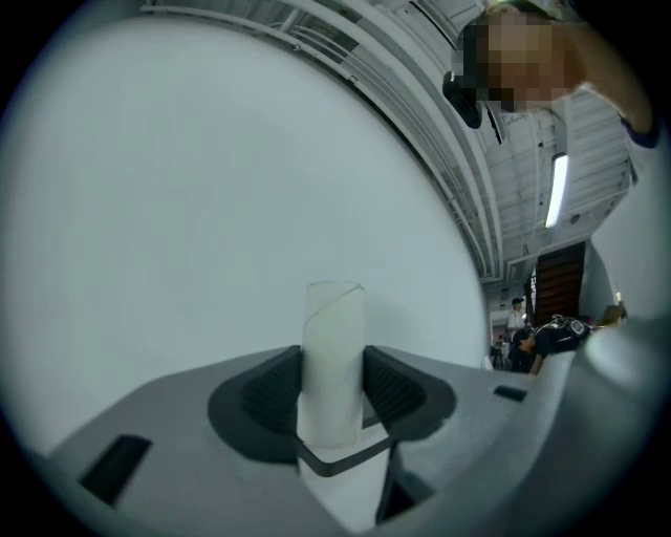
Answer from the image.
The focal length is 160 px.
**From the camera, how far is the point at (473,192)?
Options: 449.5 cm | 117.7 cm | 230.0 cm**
117.7 cm

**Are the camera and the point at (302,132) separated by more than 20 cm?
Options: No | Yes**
Yes

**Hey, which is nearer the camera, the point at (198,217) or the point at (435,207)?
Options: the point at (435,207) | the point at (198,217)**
the point at (198,217)

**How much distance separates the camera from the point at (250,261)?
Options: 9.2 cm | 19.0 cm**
19.0 cm

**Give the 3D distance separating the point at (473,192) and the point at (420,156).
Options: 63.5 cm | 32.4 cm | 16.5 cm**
63.5 cm

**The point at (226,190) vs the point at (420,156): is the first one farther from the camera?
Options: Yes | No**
No

